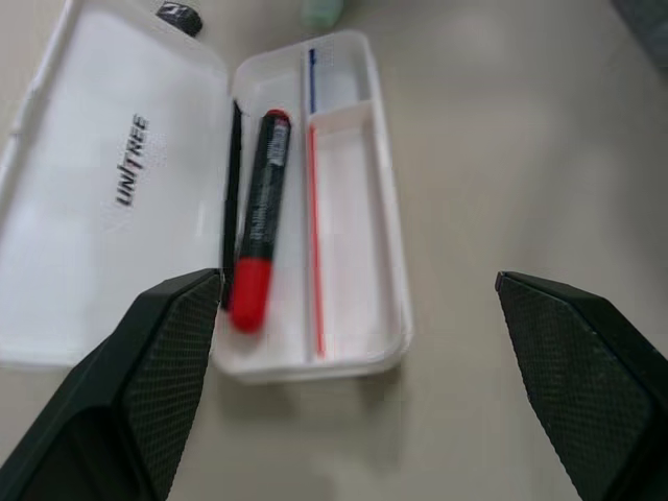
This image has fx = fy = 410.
Q1. What's the depth to the red marker located at <257, 232>? (Unit: cm) No need to be exact. Tell me briefly.
A1. The distance from the camera to the red marker located at <257, 232> is 17cm.

